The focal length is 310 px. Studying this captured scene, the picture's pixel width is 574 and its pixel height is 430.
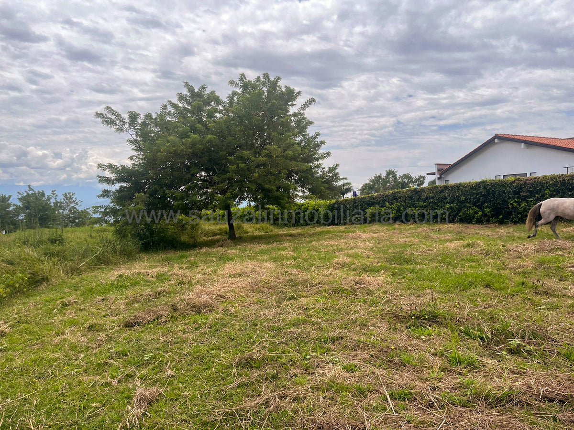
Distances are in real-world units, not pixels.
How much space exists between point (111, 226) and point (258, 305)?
8.36 metres

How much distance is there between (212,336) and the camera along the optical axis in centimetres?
333

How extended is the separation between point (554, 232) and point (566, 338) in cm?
607

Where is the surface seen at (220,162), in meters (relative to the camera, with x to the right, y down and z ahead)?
(-2.37, -1.88, 10.85)

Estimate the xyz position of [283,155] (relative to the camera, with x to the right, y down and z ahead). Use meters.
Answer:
(-0.11, -2.04, 10.38)

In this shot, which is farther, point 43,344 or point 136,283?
point 136,283

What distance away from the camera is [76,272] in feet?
22.5

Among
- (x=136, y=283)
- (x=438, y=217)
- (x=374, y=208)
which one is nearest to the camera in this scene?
(x=136, y=283)

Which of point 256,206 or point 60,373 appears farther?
point 256,206

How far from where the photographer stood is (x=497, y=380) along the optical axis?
227cm

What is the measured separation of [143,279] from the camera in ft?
19.5

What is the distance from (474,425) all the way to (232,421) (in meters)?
1.55

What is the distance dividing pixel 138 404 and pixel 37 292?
4.79 metres

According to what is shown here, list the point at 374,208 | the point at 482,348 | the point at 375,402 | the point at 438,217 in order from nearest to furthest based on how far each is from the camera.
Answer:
1. the point at 375,402
2. the point at 482,348
3. the point at 438,217
4. the point at 374,208

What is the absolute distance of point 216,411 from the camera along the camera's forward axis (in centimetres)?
217

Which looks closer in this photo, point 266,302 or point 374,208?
point 266,302

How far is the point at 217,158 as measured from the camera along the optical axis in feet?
35.2

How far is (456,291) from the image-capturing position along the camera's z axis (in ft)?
13.4

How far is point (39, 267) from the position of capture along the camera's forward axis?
6176mm

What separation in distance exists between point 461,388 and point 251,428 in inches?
59.9

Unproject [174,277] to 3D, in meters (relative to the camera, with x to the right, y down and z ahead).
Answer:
(-2.19, 1.22, 5.97)

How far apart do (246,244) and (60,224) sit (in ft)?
18.9

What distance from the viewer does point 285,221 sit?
18.5 meters
